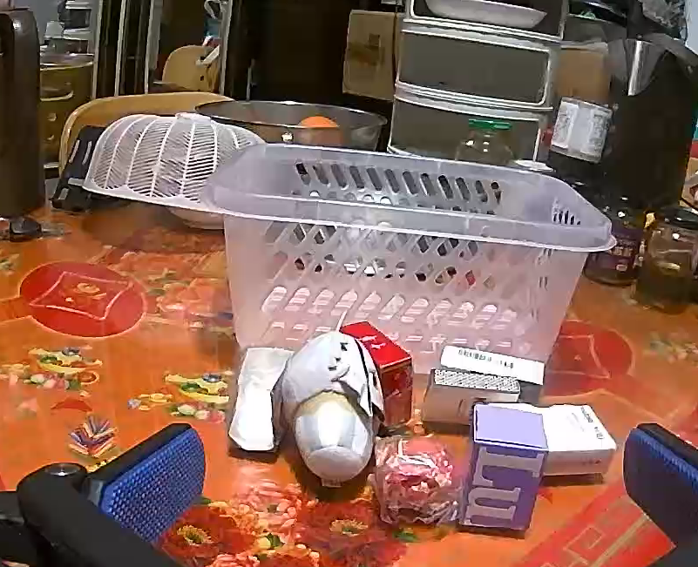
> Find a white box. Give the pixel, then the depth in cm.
column 578, row 440, 36.0 cm
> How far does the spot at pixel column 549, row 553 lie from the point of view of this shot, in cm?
Approximately 31.2 cm.
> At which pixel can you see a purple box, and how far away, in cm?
column 504, row 466, 31.0 cm
